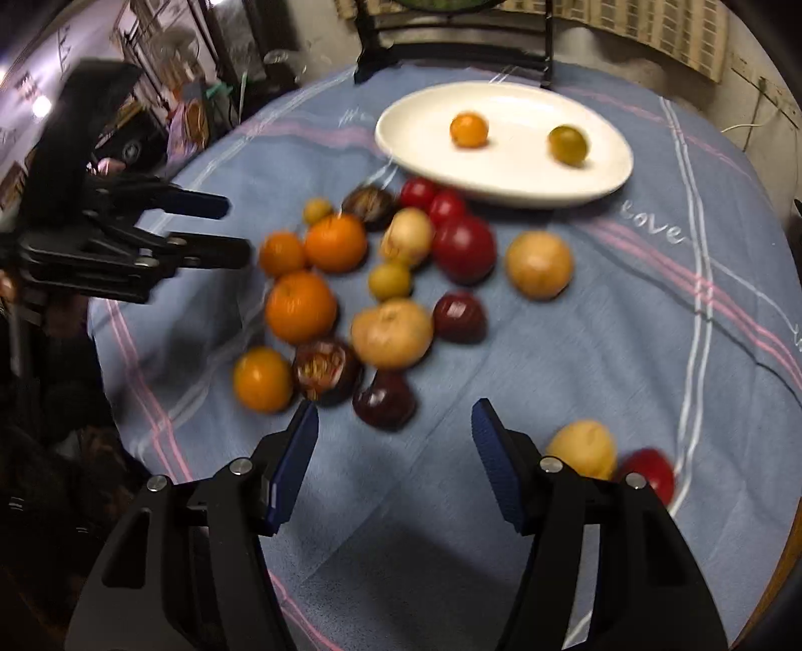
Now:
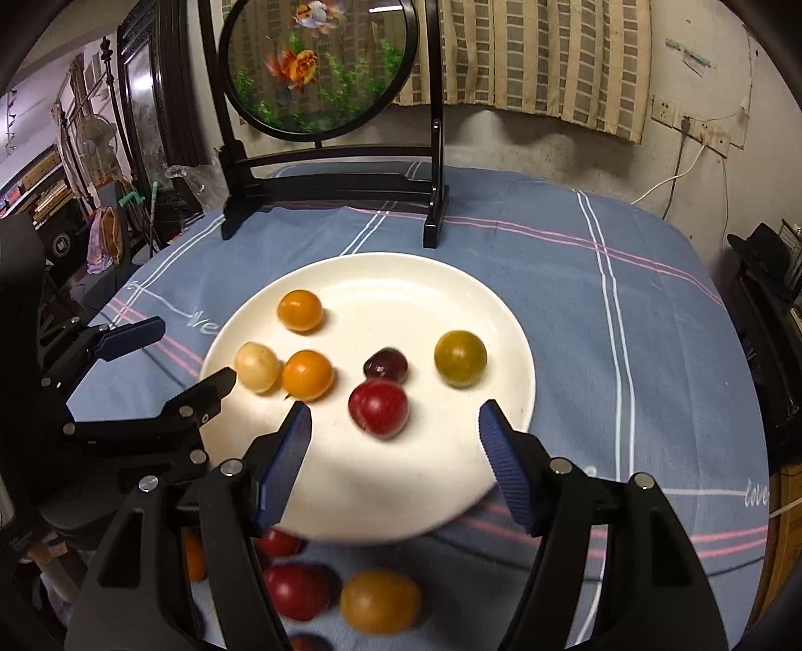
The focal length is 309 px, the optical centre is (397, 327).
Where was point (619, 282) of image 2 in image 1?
[689, 150]
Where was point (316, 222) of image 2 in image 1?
[446, 74]
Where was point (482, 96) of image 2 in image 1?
[578, 14]
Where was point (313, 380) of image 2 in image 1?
[478, 128]
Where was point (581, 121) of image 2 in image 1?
[667, 51]
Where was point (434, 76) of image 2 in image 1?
out of view
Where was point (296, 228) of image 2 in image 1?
[429, 75]
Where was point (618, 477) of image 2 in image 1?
[695, 246]
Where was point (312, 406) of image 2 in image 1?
[471, 153]
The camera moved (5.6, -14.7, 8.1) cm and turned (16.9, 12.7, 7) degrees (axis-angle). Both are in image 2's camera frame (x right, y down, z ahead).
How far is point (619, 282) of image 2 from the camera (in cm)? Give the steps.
Same point in image 1: (689, 150)
Lens distortion: too large to triangulate
Depth ~ 27.6 cm
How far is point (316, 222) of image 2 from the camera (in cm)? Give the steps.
Same point in image 1: (446, 74)
Lens distortion: too large to triangulate
Depth ~ 41.7 cm
